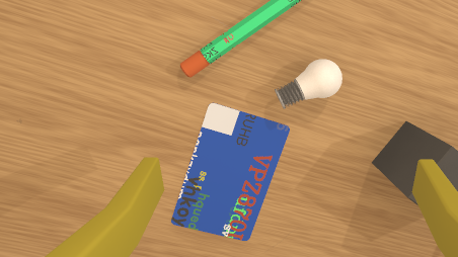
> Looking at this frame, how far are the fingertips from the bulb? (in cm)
10.1 cm
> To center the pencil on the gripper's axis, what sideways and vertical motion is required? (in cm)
0.4 cm to the left, 3.3 cm up
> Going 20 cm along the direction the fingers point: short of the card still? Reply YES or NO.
NO
